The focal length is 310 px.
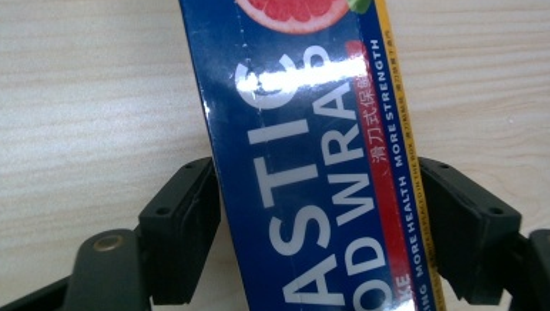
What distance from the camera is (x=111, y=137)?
111 millimetres

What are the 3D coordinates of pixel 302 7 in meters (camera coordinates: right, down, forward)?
(0.006, -0.032, 0.068)

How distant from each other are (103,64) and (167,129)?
0.102 ft

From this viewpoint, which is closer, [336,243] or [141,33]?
[336,243]

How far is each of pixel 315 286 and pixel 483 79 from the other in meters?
0.14

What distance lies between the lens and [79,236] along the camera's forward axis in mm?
109

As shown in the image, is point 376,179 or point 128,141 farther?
point 128,141

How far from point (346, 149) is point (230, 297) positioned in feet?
0.27

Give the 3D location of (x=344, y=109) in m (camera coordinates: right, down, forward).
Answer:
(0.016, -0.010, 0.069)

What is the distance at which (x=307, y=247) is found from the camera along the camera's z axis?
0.07 metres

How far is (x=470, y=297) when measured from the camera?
6.9cm

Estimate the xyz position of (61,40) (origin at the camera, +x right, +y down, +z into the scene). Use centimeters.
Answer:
(-7.3, -3.9, 10.8)

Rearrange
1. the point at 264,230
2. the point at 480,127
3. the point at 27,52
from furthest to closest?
the point at 480,127
the point at 27,52
the point at 264,230

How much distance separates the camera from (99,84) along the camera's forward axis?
0.11 metres

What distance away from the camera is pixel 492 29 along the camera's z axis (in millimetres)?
148

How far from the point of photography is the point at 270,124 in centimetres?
6.7

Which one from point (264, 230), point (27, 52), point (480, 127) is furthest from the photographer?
point (480, 127)

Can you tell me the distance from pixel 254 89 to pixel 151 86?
0.209ft

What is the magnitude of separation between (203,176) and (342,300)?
4.8 centimetres

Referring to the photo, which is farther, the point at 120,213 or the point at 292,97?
the point at 120,213

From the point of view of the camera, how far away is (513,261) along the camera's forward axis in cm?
6.4

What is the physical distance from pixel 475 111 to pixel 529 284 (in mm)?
108

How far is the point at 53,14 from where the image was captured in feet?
0.35
